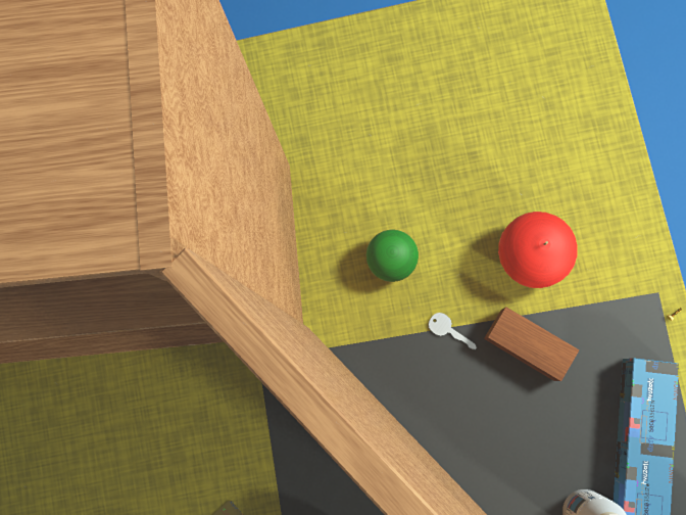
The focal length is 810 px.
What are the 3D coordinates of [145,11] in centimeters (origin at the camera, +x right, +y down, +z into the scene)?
(-8.0, -9.9, 32.4)

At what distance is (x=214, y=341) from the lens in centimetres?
84.9

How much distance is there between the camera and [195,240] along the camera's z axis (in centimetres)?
35.6

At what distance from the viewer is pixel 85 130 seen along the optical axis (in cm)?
31.9

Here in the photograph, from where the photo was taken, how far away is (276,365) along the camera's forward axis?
30.2 cm

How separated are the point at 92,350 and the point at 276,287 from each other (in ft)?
1.009

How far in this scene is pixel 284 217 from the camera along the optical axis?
0.768 m

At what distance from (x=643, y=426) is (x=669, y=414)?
0.028 metres

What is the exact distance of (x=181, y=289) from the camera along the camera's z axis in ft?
1.010

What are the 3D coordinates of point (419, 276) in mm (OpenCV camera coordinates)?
(81, 20, 862)

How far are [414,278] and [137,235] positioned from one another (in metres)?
0.573

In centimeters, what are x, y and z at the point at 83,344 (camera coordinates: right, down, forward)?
(-27.6, 9.3, 85.5)

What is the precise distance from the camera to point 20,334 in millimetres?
584

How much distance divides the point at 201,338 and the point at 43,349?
170 millimetres

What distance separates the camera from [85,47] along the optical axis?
32.3 centimetres

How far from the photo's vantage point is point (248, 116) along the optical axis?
578mm
